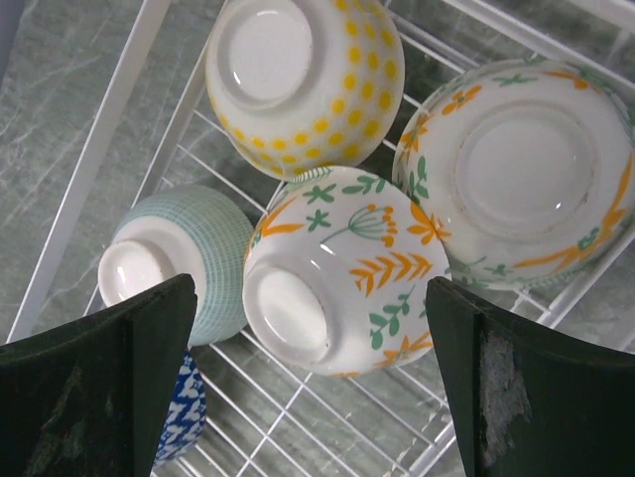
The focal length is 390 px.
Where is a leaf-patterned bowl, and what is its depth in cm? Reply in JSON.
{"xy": [342, 258], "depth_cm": 17.0}
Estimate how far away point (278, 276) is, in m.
0.181
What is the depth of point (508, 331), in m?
0.089
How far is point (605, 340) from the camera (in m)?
0.240
